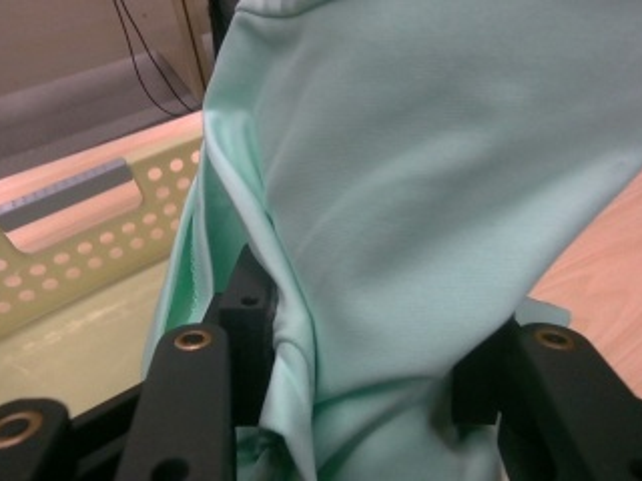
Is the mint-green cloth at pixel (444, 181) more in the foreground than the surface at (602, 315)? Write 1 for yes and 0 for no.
1
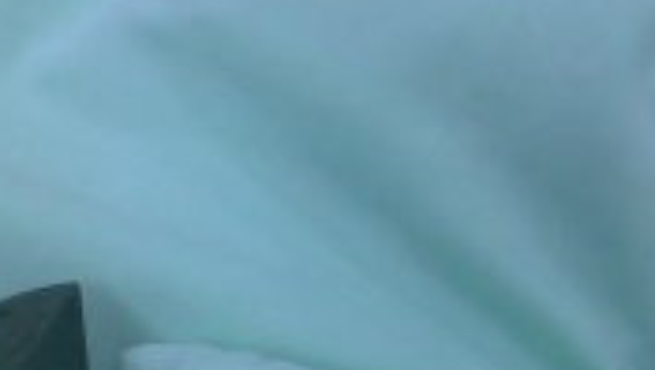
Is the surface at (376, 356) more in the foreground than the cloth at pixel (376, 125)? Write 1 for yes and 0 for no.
1
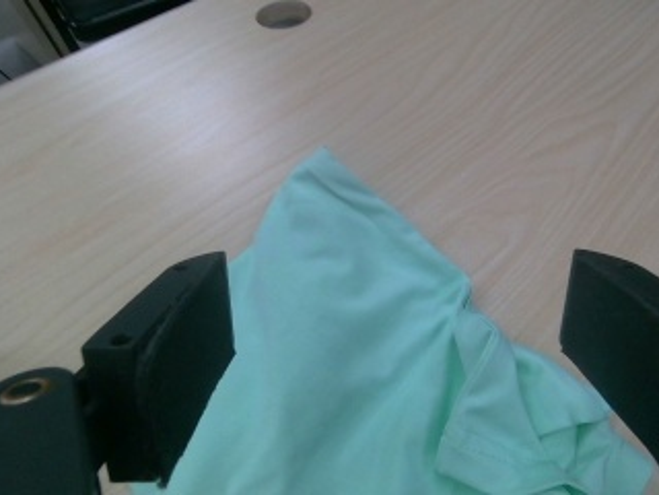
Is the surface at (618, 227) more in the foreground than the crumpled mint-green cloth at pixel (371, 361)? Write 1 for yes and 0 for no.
0
